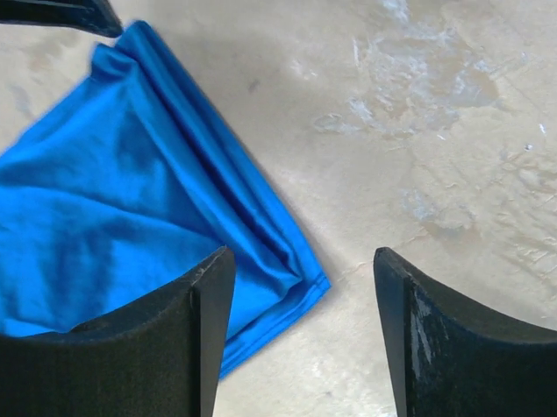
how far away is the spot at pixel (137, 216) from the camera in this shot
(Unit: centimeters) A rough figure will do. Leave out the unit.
29

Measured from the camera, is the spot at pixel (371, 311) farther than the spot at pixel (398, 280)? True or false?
True

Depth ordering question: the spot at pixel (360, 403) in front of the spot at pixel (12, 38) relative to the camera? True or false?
True

